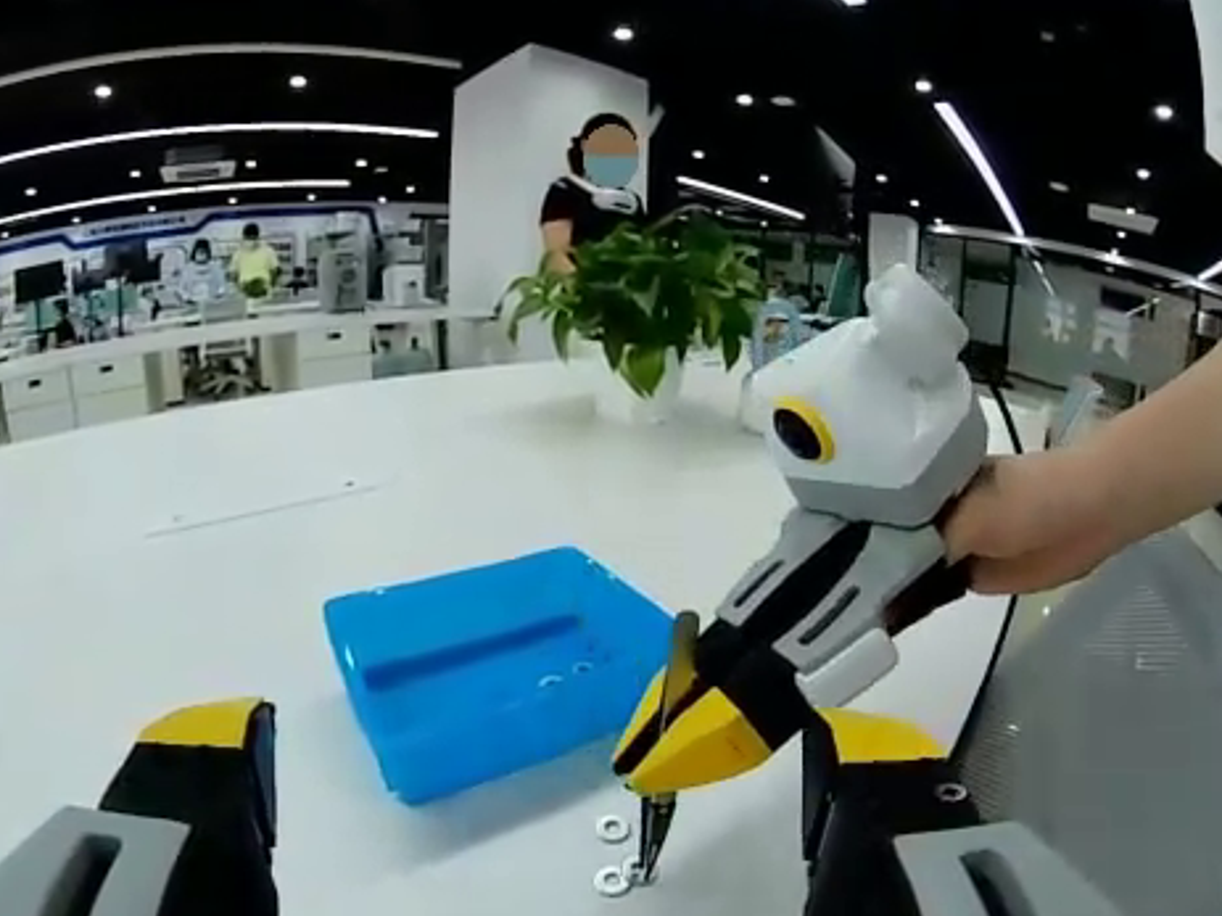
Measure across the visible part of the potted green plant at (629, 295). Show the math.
Real size ≈ 24.3 cm
Endpoints: (601, 241), (677, 389)
Size in pixels = √((677 - 601)² + (389 - 241)²) = 166 px
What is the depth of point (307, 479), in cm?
59.7
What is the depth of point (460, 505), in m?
0.548
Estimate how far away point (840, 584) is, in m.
0.166
